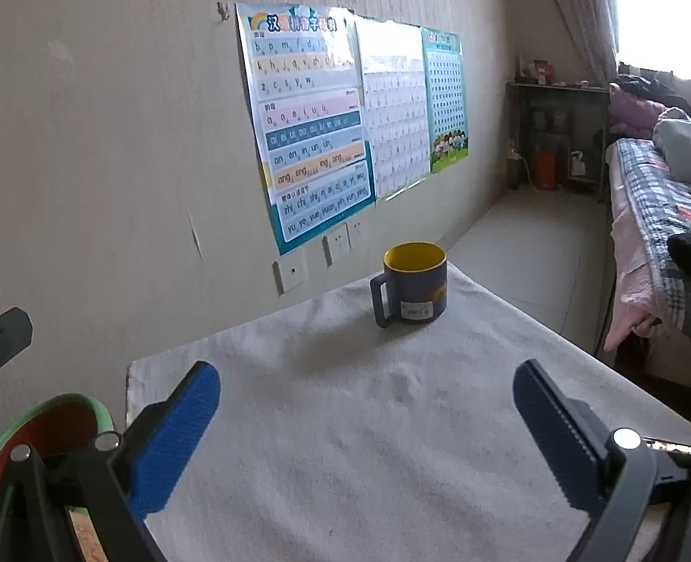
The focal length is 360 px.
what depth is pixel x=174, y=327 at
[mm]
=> Around 661 millimeters
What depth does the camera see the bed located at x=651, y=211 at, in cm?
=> Around 57.0 centimeters
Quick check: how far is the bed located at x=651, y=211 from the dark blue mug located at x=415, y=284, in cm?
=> Around 61.6 centimeters
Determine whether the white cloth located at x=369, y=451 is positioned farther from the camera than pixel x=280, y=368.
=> No
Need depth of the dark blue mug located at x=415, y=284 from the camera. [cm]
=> Around 44.3 centimeters
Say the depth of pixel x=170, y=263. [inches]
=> Around 24.8 inches
